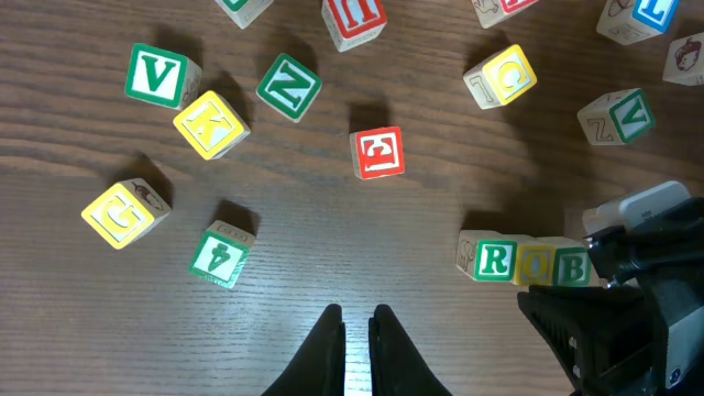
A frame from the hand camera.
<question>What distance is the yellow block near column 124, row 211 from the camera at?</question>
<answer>The yellow block near column 124, row 211 sits about 0.209 m away.</answer>
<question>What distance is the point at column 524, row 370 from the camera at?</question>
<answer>The point at column 524, row 370 sits about 0.301 m away.</answer>
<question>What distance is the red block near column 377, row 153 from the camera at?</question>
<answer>The red block near column 377, row 153 sits about 0.227 m away.</answer>
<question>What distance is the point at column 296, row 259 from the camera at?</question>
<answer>The point at column 296, row 259 sits about 0.260 m away.</answer>
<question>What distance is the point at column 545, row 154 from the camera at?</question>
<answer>The point at column 545, row 154 sits about 0.276 m away.</answer>
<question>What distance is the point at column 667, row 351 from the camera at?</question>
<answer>The point at column 667, row 351 sits about 0.148 m away.</answer>
